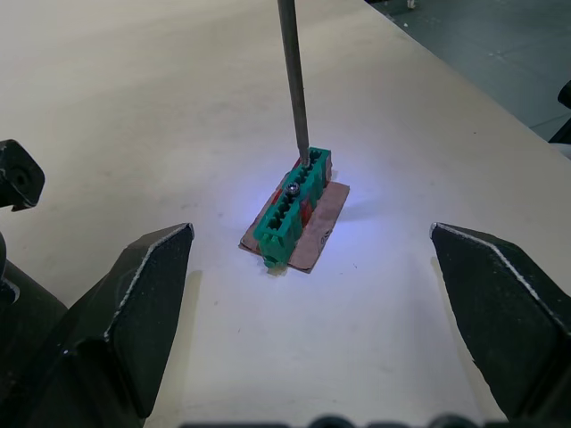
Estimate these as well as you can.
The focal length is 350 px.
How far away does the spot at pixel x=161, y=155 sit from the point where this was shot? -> Its depth is about 0.164 m.
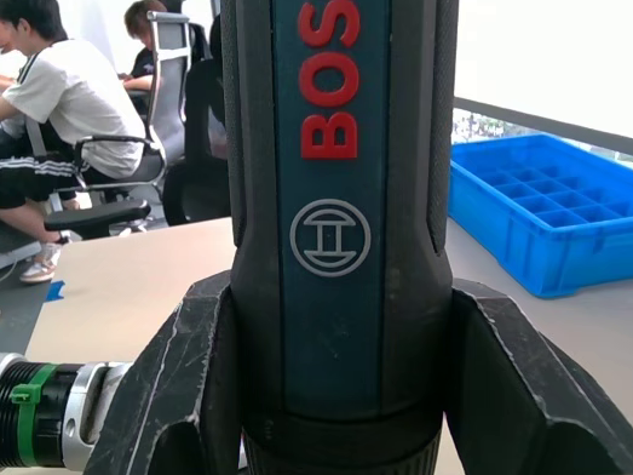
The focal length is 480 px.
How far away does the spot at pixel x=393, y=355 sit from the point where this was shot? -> Its depth is about 0.073 m.
